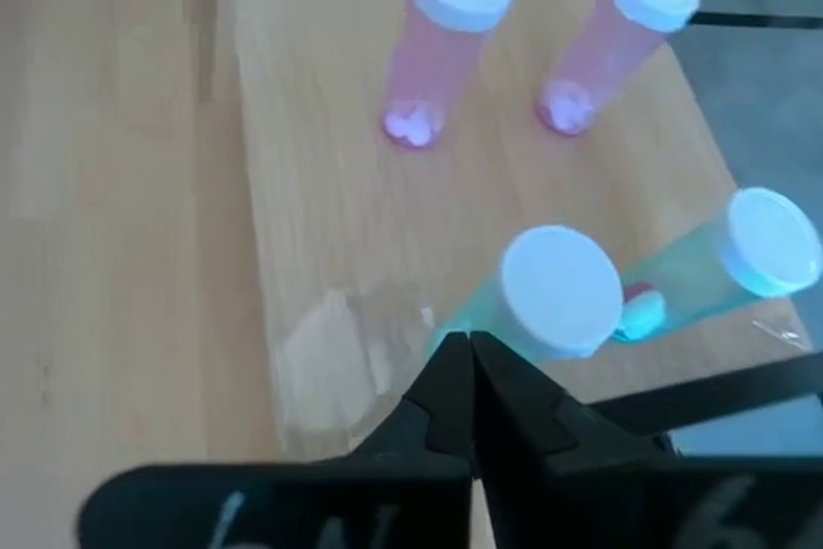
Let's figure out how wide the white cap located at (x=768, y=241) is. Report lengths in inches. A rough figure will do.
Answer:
1 inch
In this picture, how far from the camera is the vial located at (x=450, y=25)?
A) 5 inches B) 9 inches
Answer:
A) 5 inches
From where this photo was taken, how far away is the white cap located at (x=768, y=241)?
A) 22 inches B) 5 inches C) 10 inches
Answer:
B) 5 inches
